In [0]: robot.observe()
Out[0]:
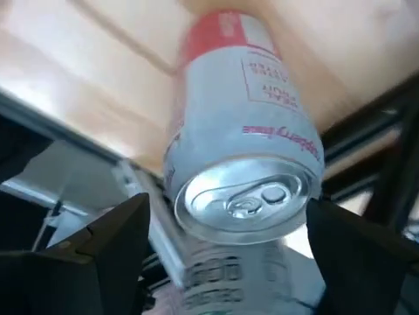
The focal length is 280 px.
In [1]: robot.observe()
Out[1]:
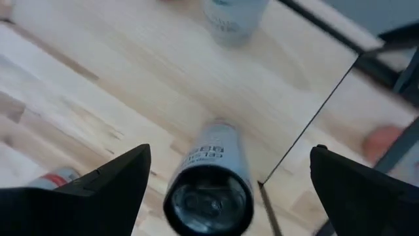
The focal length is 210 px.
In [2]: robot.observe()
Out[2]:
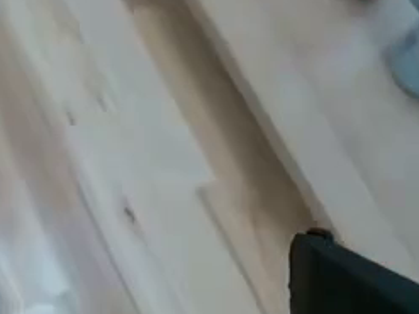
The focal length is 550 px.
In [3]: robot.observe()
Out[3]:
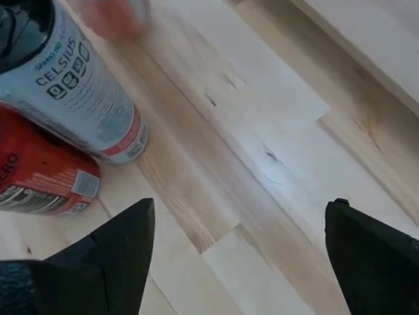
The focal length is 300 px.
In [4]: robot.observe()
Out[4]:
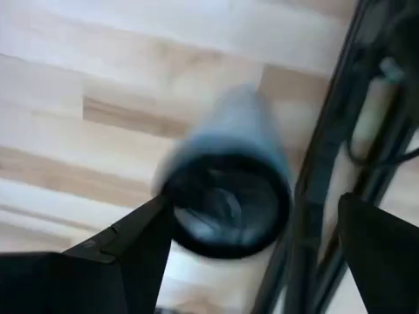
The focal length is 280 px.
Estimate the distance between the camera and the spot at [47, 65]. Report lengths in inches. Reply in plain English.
The distance from the camera to the spot at [47, 65] comes out to 10.4 in.
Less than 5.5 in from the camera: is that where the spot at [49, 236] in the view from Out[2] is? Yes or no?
no
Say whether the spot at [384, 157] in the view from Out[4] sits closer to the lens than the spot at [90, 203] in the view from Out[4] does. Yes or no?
yes
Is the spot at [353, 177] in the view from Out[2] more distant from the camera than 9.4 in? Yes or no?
yes
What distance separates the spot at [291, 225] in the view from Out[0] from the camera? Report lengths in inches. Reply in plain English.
Measured from the camera, the spot at [291, 225] in the view from Out[0] is 4.7 in away.
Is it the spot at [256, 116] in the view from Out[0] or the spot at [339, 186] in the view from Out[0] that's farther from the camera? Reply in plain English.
Comparing how far the spot at [256, 116] in the view from Out[0] and the spot at [339, 186] in the view from Out[0] are from the camera, the farther is the spot at [339, 186] in the view from Out[0].
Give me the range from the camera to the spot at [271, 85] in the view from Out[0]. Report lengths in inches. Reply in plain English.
The z-distance from the camera to the spot at [271, 85] in the view from Out[0] is 4.4 in.
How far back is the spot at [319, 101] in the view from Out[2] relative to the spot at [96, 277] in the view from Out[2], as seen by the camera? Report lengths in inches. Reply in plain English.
The depth of the spot at [319, 101] in the view from Out[2] exceeds that of the spot at [96, 277] in the view from Out[2] by 3.2 in.
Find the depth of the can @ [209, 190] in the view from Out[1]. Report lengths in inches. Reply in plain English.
The range from the camera to the can @ [209, 190] in the view from Out[1] is 4.8 in.
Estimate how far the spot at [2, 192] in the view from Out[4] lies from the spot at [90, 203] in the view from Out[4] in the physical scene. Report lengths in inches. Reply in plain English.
As the crow flies, the spot at [90, 203] in the view from Out[4] to the spot at [2, 192] in the view from Out[4] is 4.0 in.
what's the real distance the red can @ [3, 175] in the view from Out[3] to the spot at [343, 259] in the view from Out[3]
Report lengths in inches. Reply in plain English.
The direct distance between the red can @ [3, 175] in the view from Out[3] and the spot at [343, 259] in the view from Out[3] works out to 7.0 in.
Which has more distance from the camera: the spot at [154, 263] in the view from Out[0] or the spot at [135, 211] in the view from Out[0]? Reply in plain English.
Depth comparison of the spot at [135, 211] in the view from Out[0] and the spot at [154, 263] in the view from Out[0]: the farther is the spot at [154, 263] in the view from Out[0].
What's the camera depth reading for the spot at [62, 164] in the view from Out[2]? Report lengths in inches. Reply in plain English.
Seen from the camera, the spot at [62, 164] in the view from Out[2] lies at a depth of 13.5 in.
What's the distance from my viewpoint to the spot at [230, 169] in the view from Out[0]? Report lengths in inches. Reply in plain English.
The distance from the camera to the spot at [230, 169] in the view from Out[0] is 3.7 in.
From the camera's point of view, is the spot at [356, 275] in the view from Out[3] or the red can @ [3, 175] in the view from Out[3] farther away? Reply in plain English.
Between the red can @ [3, 175] in the view from Out[3] and the spot at [356, 275] in the view from Out[3], the one lying at greater depth is the red can @ [3, 175] in the view from Out[3].
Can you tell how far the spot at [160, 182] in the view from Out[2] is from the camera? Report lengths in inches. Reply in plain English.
The depth of the spot at [160, 182] in the view from Out[2] is 14.6 in.
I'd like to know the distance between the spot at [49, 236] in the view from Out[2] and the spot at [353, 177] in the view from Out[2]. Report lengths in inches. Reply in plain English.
The spot at [49, 236] in the view from Out[2] and the spot at [353, 177] in the view from Out[2] are 8.0 in apart.
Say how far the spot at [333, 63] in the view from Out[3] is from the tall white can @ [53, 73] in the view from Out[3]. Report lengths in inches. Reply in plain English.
The tall white can @ [53, 73] in the view from Out[3] lies at a distance from the spot at [333, 63] in the view from Out[3] of about 9.5 in.
